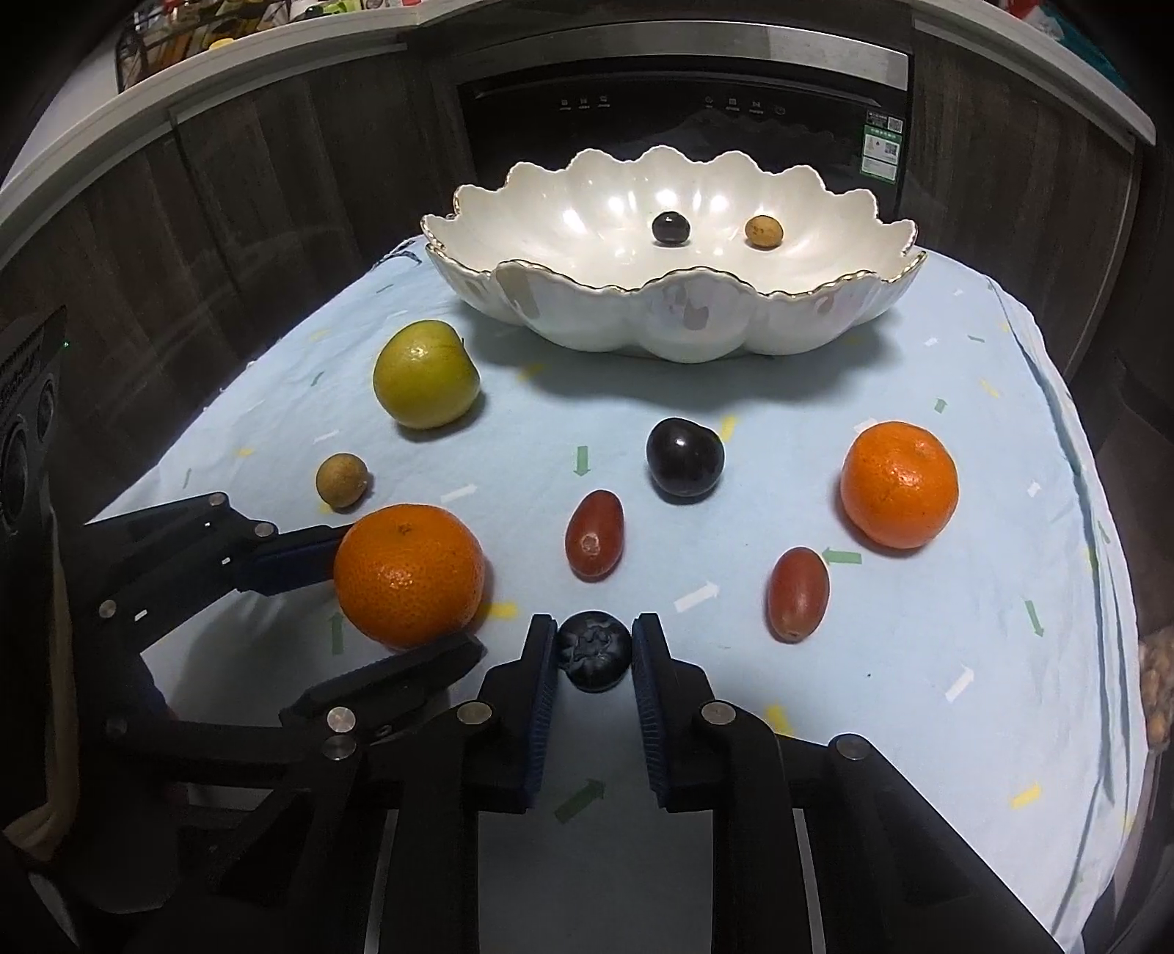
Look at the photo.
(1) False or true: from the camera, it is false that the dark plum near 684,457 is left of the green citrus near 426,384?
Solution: True.
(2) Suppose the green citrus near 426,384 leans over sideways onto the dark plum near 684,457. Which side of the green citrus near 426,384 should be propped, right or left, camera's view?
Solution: Right.
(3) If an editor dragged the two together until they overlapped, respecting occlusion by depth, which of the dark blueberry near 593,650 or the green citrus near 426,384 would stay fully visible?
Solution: The dark blueberry.
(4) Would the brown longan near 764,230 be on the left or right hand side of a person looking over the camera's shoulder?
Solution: Right.
